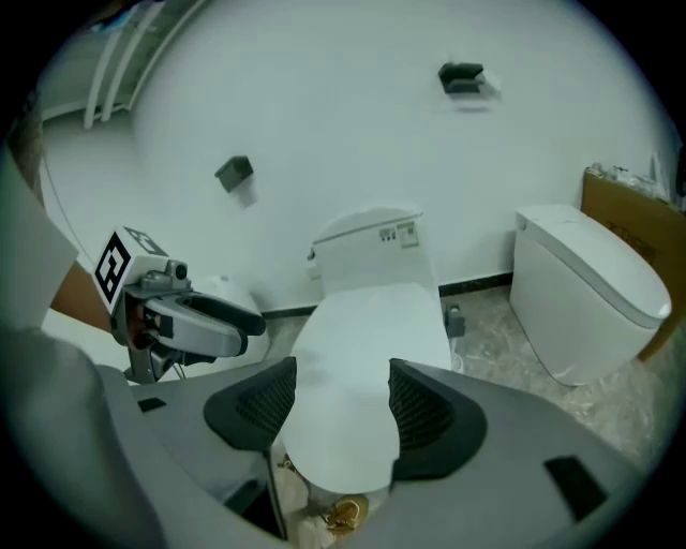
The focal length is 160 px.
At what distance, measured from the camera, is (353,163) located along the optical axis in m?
0.624

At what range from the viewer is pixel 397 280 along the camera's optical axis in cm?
50.1

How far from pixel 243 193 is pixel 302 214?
1.295 ft

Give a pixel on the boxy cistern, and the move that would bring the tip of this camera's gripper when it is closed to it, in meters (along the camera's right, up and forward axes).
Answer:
(370, 253), offset (0.093, 0.125, 0.394)

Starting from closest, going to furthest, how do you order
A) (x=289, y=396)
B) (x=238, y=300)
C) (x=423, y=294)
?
(x=289, y=396), (x=423, y=294), (x=238, y=300)

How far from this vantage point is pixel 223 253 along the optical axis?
107.9 cm

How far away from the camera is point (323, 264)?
56.3 cm

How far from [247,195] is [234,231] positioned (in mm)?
285

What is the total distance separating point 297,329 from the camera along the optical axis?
3.765 ft

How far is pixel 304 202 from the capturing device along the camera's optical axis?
0.767m

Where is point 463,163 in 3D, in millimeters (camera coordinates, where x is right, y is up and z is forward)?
(517, 485, 513)

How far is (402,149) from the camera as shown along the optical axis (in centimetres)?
54.9

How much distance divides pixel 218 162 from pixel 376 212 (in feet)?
3.285

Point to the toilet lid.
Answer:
(363,354)

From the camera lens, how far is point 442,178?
0.576 metres

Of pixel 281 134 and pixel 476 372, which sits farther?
pixel 281 134

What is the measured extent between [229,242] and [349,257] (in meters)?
0.977

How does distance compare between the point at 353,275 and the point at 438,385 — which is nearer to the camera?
the point at 438,385

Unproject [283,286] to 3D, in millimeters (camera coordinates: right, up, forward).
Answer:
(-435, -76, 1140)
